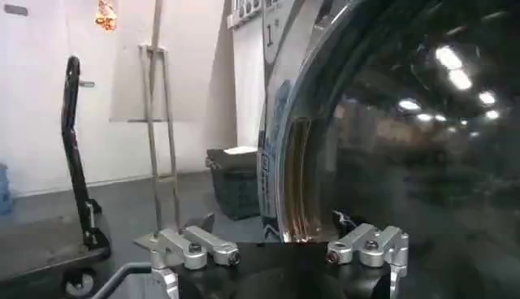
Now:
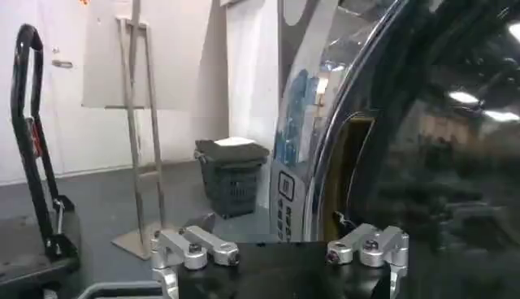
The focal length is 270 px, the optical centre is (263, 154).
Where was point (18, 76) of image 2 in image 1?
[67, 97]
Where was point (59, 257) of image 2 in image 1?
[95, 246]
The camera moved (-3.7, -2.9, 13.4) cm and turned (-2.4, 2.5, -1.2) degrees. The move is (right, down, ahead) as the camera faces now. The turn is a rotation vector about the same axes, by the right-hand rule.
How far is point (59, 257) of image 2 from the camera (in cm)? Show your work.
Match in image 1: (95, 246)
Lens distortion: small
Without the rotation = (95, 246) rotated by (2.4, -2.5, 1.2) degrees = (79, 232)
Disparity in y = 232 - 257 = -25 px
Pixels from centre = 232 - 154 = 78 px
Depth = (focal length × move down - pixels from centre × move ahead) / disparity = (270 × (-2.9) - 78 × 13.4) / (-25) = (-783 - 1045.2) / (-25) = -1828.2 / (-25) = 73.1 cm
